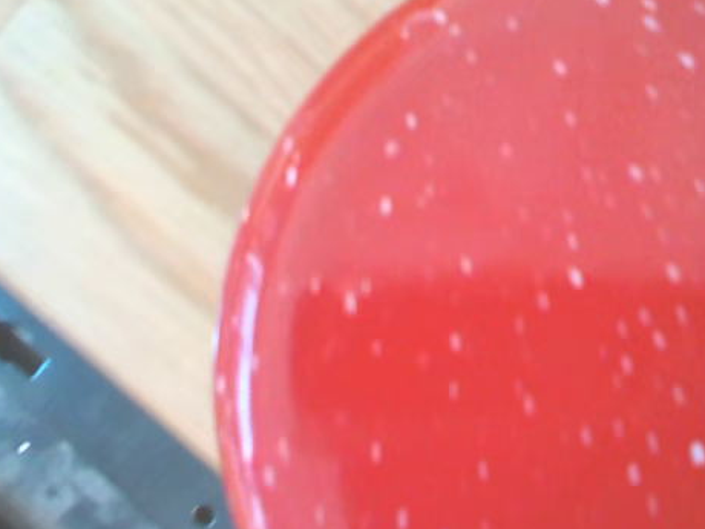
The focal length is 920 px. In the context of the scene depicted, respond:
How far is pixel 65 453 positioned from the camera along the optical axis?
0.786 ft

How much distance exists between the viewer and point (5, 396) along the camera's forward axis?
0.241 m

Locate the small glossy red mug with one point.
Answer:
[535,313]

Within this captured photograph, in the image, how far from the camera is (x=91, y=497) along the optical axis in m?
0.240

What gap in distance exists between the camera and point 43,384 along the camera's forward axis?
0.779 feet

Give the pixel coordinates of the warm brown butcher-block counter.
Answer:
[92, 97]

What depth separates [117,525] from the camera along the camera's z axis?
23.9cm

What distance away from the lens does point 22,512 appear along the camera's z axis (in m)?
0.243
